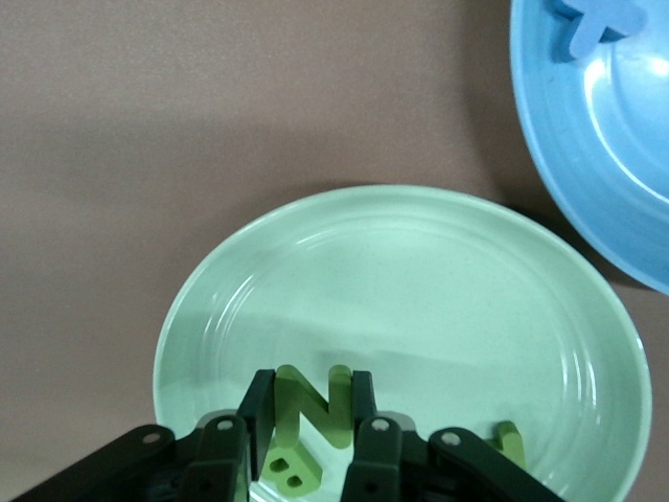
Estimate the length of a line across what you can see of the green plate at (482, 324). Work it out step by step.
Real size: about 17.2 cm
Opposite edges: (180, 292), (647, 369)
Apparent size = sqrt((647 - 180)^2 + (369 - 292)^2) = 473 px
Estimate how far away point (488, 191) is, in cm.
15.8
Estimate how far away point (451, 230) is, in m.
0.155
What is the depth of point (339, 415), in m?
0.148
